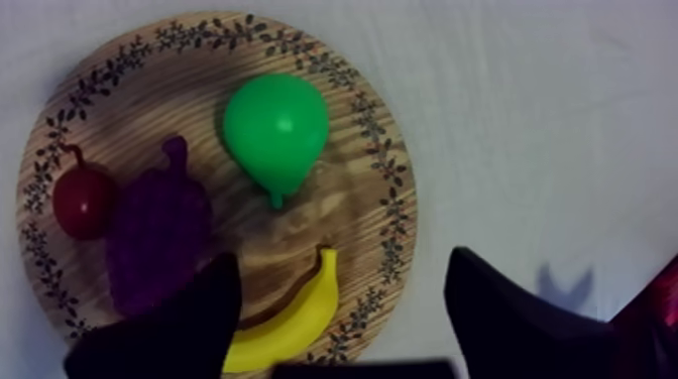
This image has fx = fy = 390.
Query: what is distance of the pear @ [275, 126] to the camera
(A) 23.9 cm (B) 16.2 cm
Result: (A) 23.9 cm
Query: Find the distance between the pear @ [275, 126] and the spot at [22, 342].
(A) 6.3 cm (B) 29.6 cm (C) 13.7 cm
Result: (B) 29.6 cm
Query: Which lies at a shorter distance from the camera: the spot at [654, 169] or the spot at [390, 76]?
(A) the spot at [390, 76] (B) the spot at [654, 169]
Result: (A) the spot at [390, 76]
Query: How far from the camera would you say the spot at [124, 249] is?
(A) 10.8 cm (B) 22.1 cm (C) 92.8 cm (D) 45.3 cm
Result: (B) 22.1 cm
Query: I need to know which is nearer the camera, the spot at [420, 261] or the spot at [174, 110].
(A) the spot at [420, 261] (B) the spot at [174, 110]
Result: (B) the spot at [174, 110]
Query: Give me the depth of the spot at [399, 297].
(A) 86.7 cm (B) 54.1 cm (C) 139.1 cm (D) 33.7 cm
Result: (D) 33.7 cm
